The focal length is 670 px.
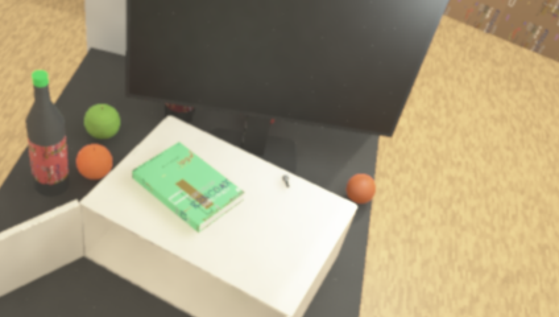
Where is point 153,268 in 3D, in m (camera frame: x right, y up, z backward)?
(-0.257, -0.225, -1.341)

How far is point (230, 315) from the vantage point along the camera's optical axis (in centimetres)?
129.6

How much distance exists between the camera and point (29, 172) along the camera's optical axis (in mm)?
1474

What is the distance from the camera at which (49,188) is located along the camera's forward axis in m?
1.42

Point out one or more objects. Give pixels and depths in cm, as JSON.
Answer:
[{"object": "bottle", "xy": [46, 140], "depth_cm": 132.3}, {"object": "monitor", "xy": [273, 40], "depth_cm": 139.3}, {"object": "book", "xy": [189, 186], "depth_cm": 127.8}, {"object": "ball", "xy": [360, 188], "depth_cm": 154.2}]

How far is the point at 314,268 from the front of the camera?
1.22 metres

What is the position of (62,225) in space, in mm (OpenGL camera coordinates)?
(-408, -125, -1231)

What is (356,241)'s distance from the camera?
1.50 metres

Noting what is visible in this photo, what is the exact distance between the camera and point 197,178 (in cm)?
129.6

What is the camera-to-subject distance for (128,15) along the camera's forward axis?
1361mm

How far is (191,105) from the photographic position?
1.51 meters
